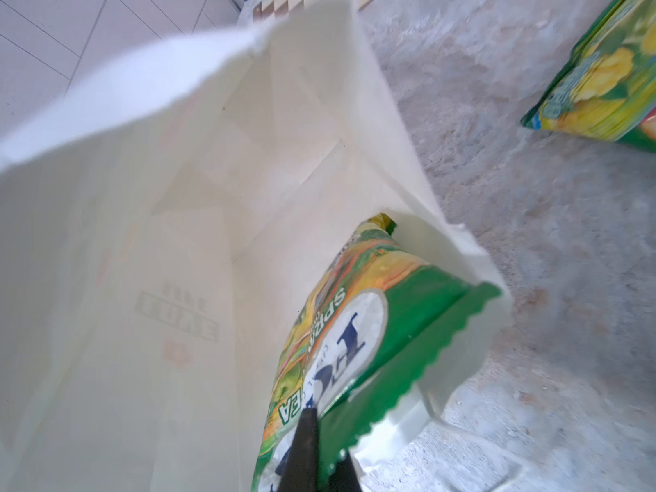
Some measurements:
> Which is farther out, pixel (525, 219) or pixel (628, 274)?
Pixel (525, 219)
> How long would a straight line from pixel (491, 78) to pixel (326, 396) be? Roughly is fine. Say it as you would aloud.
Twenty-nine centimetres
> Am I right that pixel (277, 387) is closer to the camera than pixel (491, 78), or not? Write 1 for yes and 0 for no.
1
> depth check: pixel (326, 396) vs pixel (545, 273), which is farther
Pixel (545, 273)
